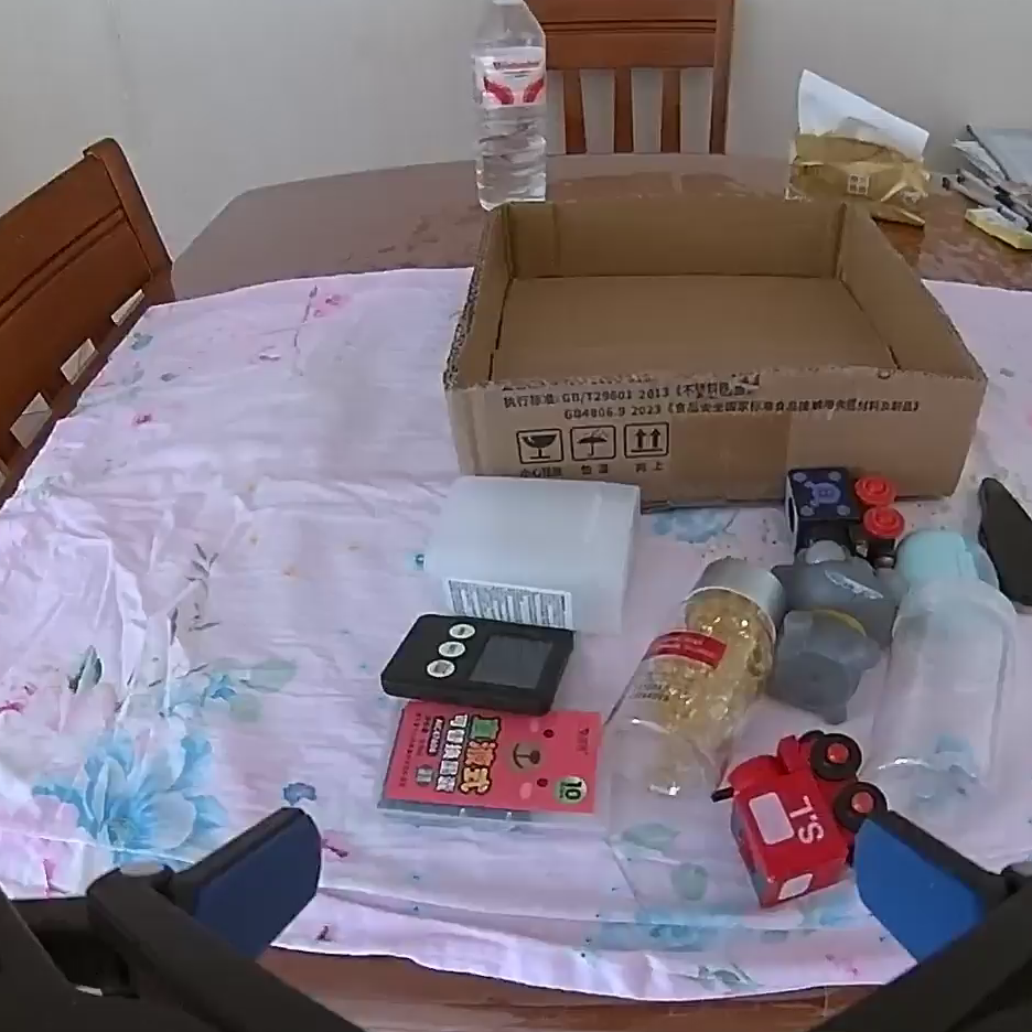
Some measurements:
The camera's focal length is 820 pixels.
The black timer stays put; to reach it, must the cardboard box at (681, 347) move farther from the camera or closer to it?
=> Closer
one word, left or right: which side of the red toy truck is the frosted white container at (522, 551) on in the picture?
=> Left
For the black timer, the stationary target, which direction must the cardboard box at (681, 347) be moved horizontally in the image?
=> Left
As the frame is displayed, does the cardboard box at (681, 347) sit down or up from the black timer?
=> Up
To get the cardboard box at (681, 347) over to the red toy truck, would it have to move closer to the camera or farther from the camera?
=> Closer
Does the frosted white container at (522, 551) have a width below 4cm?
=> Nope
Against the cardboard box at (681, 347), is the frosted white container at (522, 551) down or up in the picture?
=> Down
